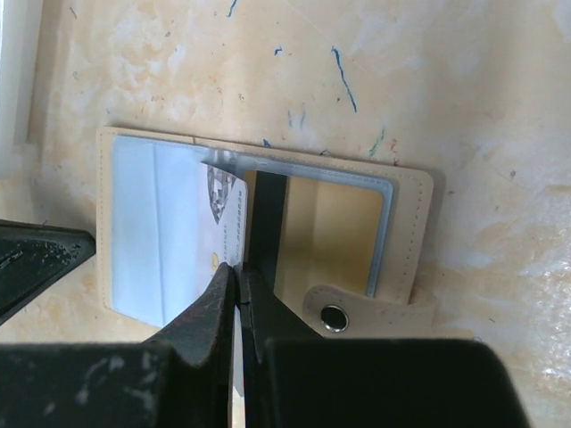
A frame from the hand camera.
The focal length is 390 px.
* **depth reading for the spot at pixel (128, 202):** 19.0 centimeters
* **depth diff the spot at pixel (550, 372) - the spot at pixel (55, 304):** -11.7 centimeters
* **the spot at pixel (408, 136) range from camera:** 13.5 centimeters
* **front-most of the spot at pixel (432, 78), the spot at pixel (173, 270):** the spot at pixel (432, 78)
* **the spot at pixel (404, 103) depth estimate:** 13.3 centimeters
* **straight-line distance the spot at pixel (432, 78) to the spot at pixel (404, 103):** 1.1 centimeters
